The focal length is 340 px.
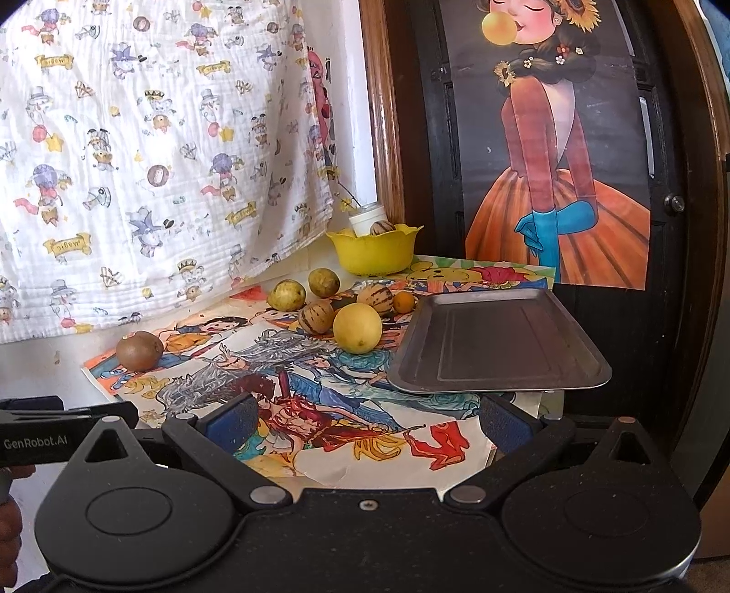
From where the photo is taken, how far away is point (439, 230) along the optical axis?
1041 mm

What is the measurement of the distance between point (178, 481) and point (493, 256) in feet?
3.41

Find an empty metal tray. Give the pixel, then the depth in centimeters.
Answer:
(492, 342), 36.6 centimeters

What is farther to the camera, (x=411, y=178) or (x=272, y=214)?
(x=411, y=178)

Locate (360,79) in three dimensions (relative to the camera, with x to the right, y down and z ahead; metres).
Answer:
(-0.023, -0.643, 0.773)

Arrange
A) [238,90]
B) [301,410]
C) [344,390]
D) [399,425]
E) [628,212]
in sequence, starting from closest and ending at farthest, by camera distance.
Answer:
[399,425] < [301,410] < [344,390] < [238,90] < [628,212]

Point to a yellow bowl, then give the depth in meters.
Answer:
(375, 250), 0.693 meters

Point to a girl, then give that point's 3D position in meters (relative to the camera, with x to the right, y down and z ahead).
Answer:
(557, 150), at (0.540, -0.468, 0.785)

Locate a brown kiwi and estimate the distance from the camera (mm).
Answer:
(138, 349), 335 mm

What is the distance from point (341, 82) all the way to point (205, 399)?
0.87 m

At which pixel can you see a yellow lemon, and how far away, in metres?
[358, 329], 0.361 metres

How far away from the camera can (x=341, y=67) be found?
765mm

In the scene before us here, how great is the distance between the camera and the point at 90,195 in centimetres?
32.2

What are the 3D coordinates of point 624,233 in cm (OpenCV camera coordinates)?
(74.2, -23.4, 76.2)

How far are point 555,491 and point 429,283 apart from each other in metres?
0.56

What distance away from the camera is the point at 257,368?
0.35 metres

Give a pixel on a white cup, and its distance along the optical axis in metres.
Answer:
(368,220), 0.704 metres

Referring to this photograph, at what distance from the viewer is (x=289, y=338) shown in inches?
16.68

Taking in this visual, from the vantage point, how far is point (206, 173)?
469 millimetres

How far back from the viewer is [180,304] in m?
0.47

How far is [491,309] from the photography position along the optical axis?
1.530 ft

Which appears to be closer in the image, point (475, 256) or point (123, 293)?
point (123, 293)

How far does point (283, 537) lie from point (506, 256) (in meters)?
1.04
